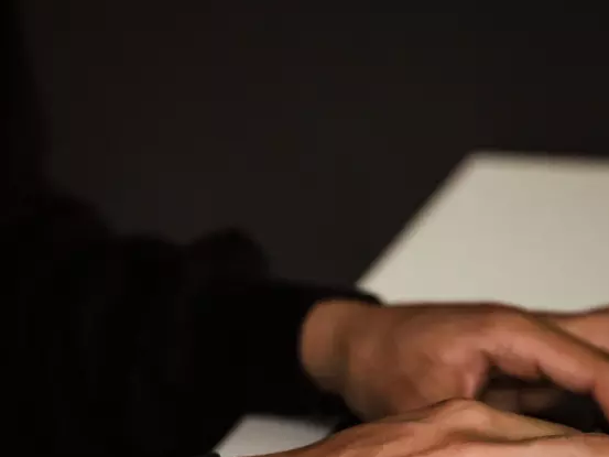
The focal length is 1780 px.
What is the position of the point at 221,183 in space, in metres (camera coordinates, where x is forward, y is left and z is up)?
(2.47, 0.11, 0.06)

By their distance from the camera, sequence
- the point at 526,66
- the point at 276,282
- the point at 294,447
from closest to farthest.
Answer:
the point at 294,447
the point at 276,282
the point at 526,66

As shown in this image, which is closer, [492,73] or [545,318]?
[545,318]

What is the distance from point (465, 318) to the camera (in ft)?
3.61

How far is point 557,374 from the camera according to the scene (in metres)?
1.06

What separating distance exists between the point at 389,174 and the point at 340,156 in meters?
0.07

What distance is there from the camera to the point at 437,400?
109 cm

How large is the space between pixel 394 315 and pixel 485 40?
119cm

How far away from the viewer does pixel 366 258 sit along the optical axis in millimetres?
2464

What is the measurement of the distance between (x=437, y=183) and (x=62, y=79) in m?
0.54

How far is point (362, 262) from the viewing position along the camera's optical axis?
2463 mm

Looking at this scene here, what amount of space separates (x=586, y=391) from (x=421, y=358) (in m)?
0.11

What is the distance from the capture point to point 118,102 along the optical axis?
2.47 m

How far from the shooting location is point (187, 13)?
241 centimetres

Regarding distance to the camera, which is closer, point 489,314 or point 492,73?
point 489,314

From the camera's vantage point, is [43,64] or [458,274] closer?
[458,274]

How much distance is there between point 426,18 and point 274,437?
1.26 m

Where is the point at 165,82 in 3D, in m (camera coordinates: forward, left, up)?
(2.44, 0.19, 0.20)

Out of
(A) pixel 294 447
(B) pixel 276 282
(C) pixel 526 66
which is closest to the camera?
(A) pixel 294 447

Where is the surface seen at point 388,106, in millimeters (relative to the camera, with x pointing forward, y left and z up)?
(2361, -110, 161)

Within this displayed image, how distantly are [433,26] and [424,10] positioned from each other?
24 millimetres

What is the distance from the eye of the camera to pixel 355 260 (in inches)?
97.5

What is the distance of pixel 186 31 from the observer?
241 cm
